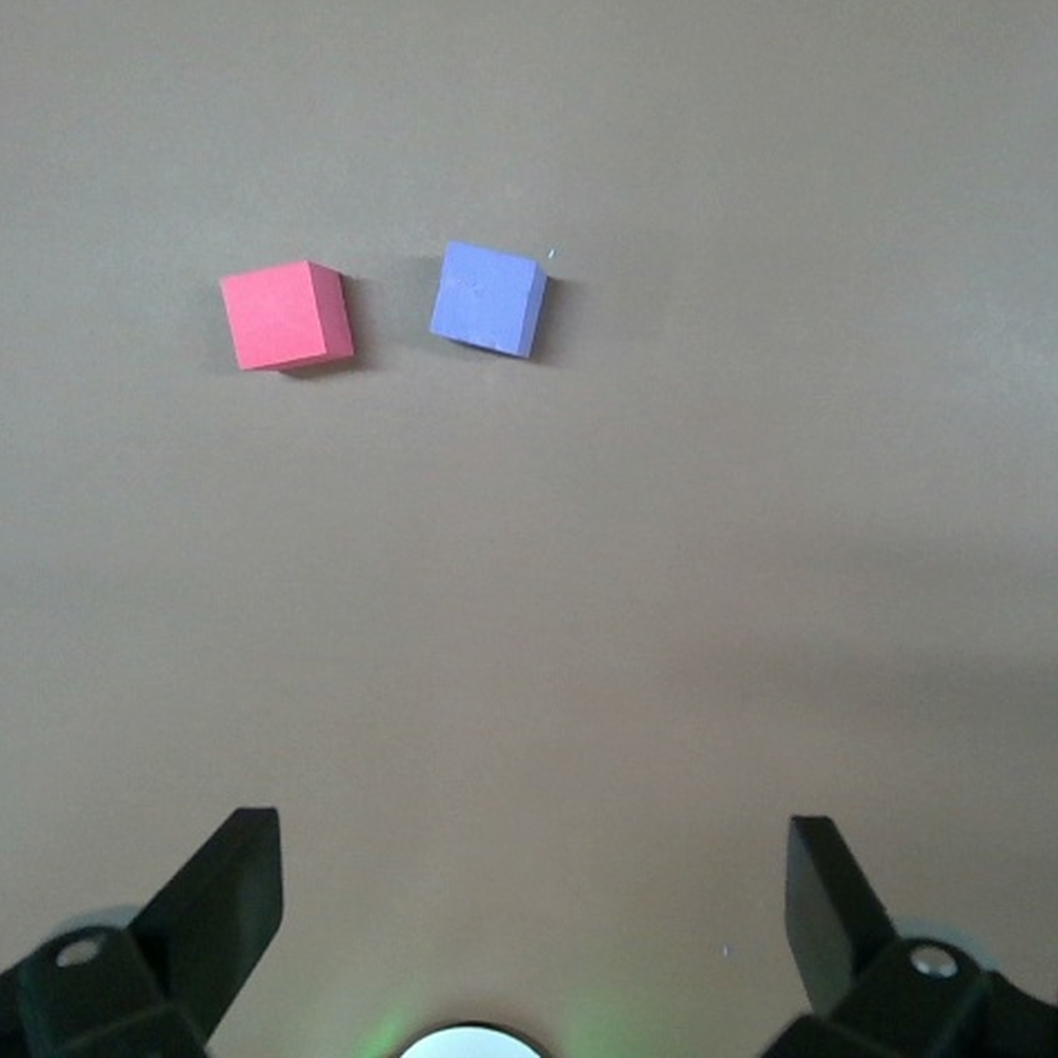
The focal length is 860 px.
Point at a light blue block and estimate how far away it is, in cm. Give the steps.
Location: (490, 292)
Edge pixels: (441, 288), (538, 311)
Size in the image = sqrt((538 - 441)^2 + (311 - 288)^2) = 100 px
Actual size: about 6.3 cm
Depth = focal length * actual size / size in the image = 860 * 6.3 / 100 = 54.2 cm
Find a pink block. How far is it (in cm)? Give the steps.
Location: (287, 323)
Edge pixels: (231, 327), (342, 306)
Size in the image = sqrt((342 - 231)^2 + (327 - 306)^2) = 113 px
Actual size: about 7.2 cm
Depth = focal length * actual size / size in the image = 860 * 7.2 / 113 = 54.8 cm
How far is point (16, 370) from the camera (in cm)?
62.4
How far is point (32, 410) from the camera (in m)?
0.628
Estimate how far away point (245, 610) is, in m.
0.646
